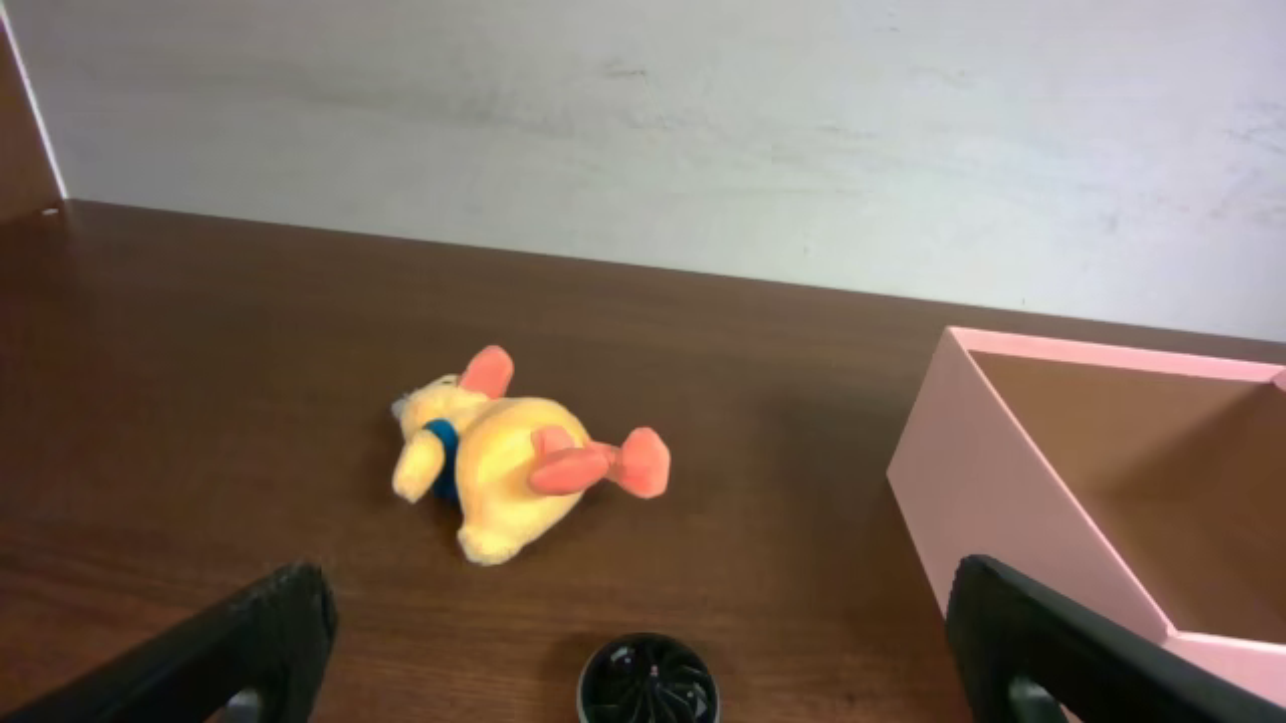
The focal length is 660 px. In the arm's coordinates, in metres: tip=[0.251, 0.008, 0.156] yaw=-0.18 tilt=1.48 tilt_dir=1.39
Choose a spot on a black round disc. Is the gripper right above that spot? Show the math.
Black round disc: at (646, 679)
Spot straight below the gripper: below the image
Error right in the image ≈ 0.020 m
Error up in the image ≈ 0.082 m
Image right, in the arm's axes = (cos(yaw), sin(yaw)) = (cos(-0.18), sin(-0.18)) = (0.984, -0.179)
Image up, in the arm's axes = (-sin(yaw), cos(yaw)) = (0.179, 0.984)
Move = error right × image right + error up × image up = 0.020 × (0.984, -0.179) + 0.082 × (0.179, 0.984) = (0.034, 0.077) m
Target = tip + move = (0.251, 0.008) + (0.034, 0.077) = (0.285, 0.085) m
Distance to move = √(0.034² + 0.077²) = 0.084 m
Lined up (within 0.02 m)? 0.084 ≥ 0.02, so no
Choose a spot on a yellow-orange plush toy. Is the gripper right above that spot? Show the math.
Yellow-orange plush toy: at (503, 452)
Spot straight below the gripper: below the image
Error right in the image ≈ -0.049 m
Error up in the image ≈ 0.167 m
Image right, in the arm's axes = (cos(yaw), sin(yaw)) = (cos(-0.18), sin(-0.18)) = (0.984, -0.179)
Image up, in the arm's axes = (-sin(yaw), cos(yaw)) = (0.179, 0.984)
Move = error right × image right + error up × image up = -0.049 × (0.984, -0.179) + 0.167 × (0.179, 0.984) = (-0.018, 0.173) m
Target = tip + move = (0.251, 0.008) + (-0.018, 0.173) = (0.233, 0.181) m
Distance to move = √((-0.018)² + 0.173²) = 0.174 m
Lined up (within 0.02 m)? 0.174 ≥ 0.02, so no
